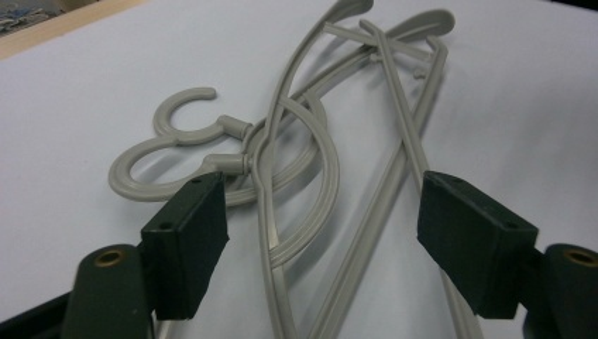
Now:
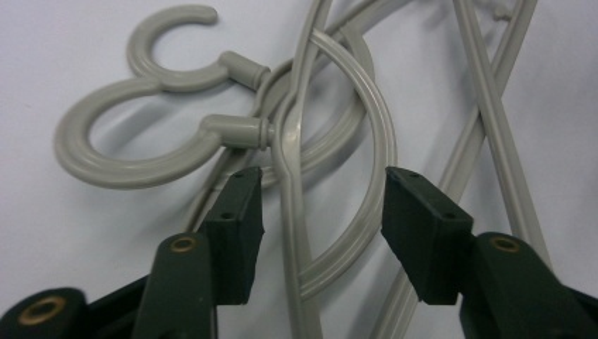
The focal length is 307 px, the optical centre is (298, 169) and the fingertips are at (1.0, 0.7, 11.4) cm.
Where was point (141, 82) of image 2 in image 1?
[163, 139]
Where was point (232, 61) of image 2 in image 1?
[226, 121]
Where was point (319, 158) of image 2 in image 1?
[286, 180]
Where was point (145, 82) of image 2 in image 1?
[166, 138]
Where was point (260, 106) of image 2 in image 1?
[245, 149]
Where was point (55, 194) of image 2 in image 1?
[109, 214]
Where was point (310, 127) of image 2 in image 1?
[283, 162]
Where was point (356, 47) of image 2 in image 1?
[314, 106]
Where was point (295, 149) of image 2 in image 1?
[268, 173]
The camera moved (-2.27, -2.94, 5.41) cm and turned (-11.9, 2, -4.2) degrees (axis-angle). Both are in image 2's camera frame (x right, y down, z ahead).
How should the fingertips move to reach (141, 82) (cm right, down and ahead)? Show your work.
Match in image 1: (163, 139)
Lens distortion: small
With the camera's turn undone = (163, 139) rotated by (11.9, -2, 4.2) degrees = (148, 60)
Disparity in y = 60 - 82 = -22 px
Pixels from centre = 60 - 169 = -109 px
Depth = (focal length * move down - pixels from centre * move ahead) / disparity = (307 * (-2.94) - (-109) * 5.41) / (-22) = (-902.58 - (-589.69)) / (-22) = -312.89 / (-22) = 14.2 cm
Right of the camera = (x - centre x) * depth / focal length = (141 - 298) * 14.2 / 307 = -7.3 cm
Down from the camera = (y - centre y) * depth / focal length = (82 - 169) * 14.2 / 307 = -4.0 cm
Offset = (right, down, depth) - fingertips = (-7.3, -4.0, 14.2) - (1.0, 0.7, 11.4) = (-8.3, -4.7, 2.8) cm
Between the fingers? no
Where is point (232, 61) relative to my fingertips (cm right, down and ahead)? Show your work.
Match in image 1: (226, 121)
Lens distortion: small
With the camera's turn undone = (226, 121) rotated by (11.9, -2, 4.2) degrees = (216, 46)
Disparity in x = 216 - 232 = -16 px
Pixels from centre = 216 - 298 = -82 px
Depth = (focal length * move right - pixels from centre * move ahead) / disparity = (307 * (-2.27) - (-82) * 5.41) / (-16) = (-696.89 - (-443.62)) / (-16) = -253.27 / (-16) = 15.8 cm
Right of the camera = (x - centre x) * depth / focal length = (232 - 298) * 15.8 / 307 = -3.4 cm
Down from the camera = (y - centre y) * depth / focal length = (61 - 169) * 15.8 / 307 = -5.6 cm
Offset = (right, down, depth) - fingertips = (-3.4, -5.6, 15.8) - (1.0, 0.7, 11.4) = (-4.4, -6.3, 4.4) cm
Between the fingers? no
